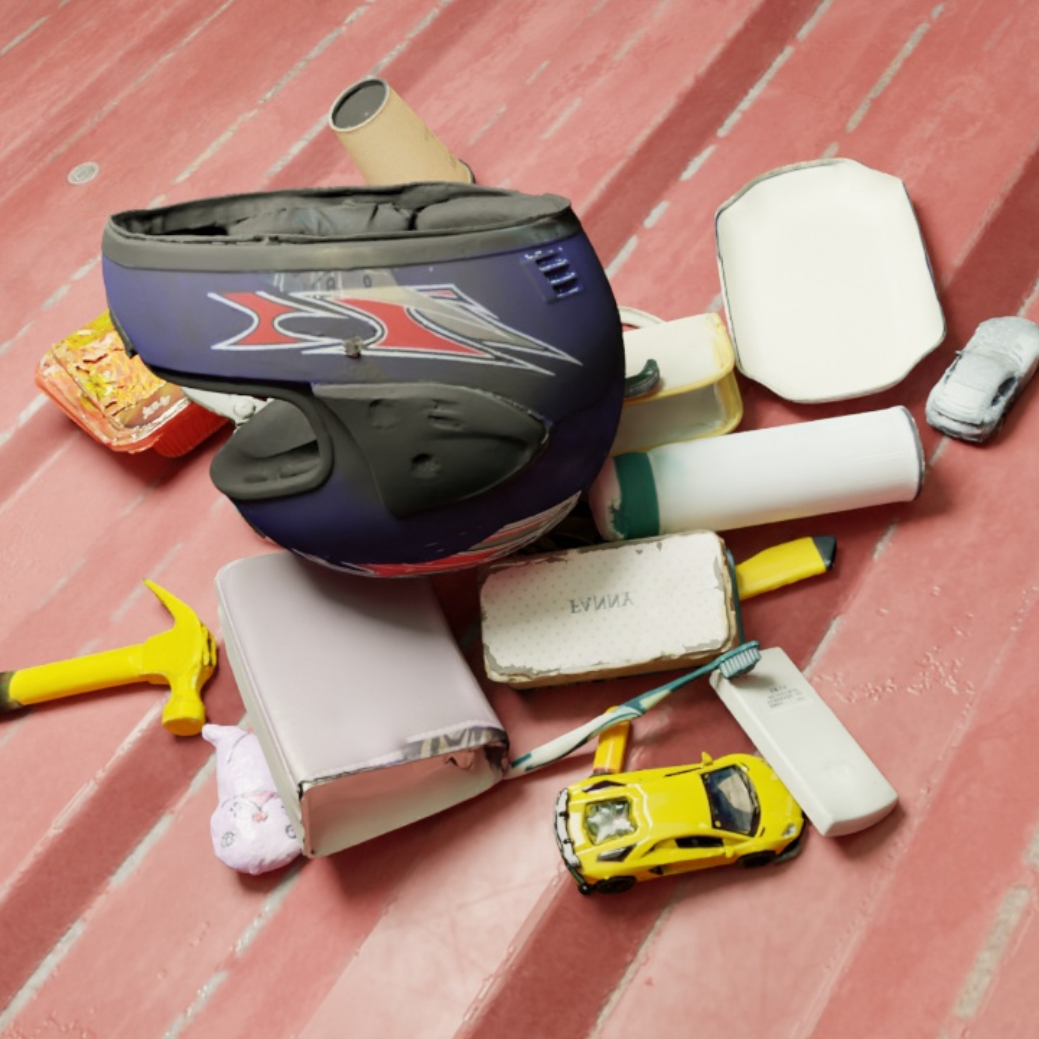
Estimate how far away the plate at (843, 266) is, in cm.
105.4
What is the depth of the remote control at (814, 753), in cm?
82.6
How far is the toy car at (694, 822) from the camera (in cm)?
80.3
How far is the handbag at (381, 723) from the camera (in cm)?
87.9
